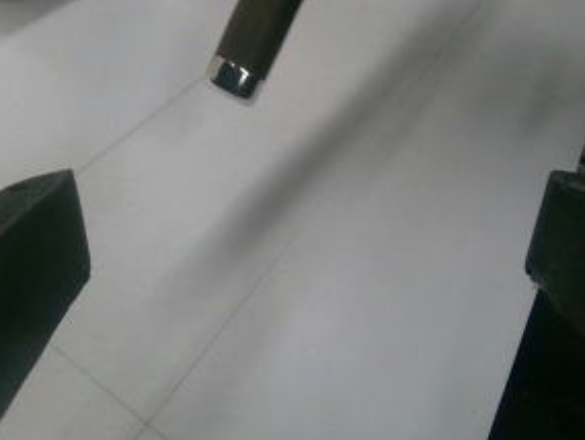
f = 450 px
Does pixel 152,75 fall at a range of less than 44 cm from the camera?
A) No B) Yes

B

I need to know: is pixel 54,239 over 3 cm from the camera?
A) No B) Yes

B

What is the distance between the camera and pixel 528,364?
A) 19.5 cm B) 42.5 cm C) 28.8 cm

A

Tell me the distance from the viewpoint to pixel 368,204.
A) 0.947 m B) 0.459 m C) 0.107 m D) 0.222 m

D

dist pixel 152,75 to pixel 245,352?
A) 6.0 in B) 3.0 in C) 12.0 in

A

